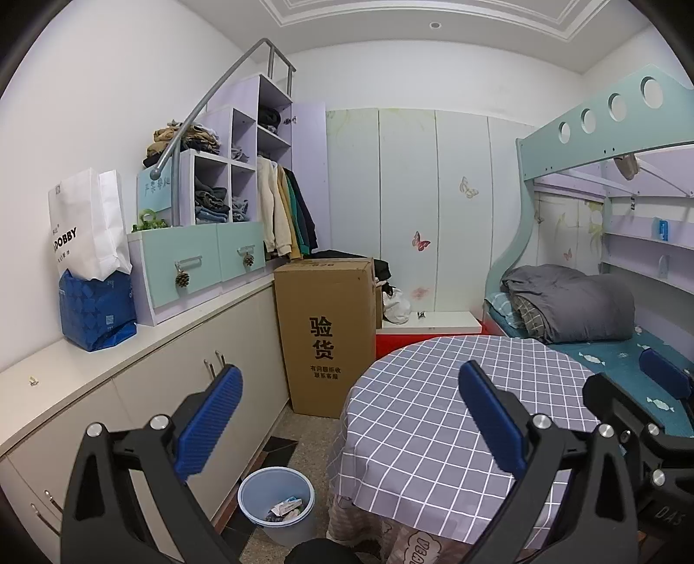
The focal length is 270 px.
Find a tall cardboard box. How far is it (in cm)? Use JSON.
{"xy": [330, 334], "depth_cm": 125.2}
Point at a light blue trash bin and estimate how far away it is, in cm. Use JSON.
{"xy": [278, 506], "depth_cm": 68.6}
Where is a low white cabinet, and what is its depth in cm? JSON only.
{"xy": [152, 369], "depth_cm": 54.0}
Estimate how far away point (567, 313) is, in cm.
104.3
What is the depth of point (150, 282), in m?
0.652
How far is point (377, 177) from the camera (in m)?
1.718
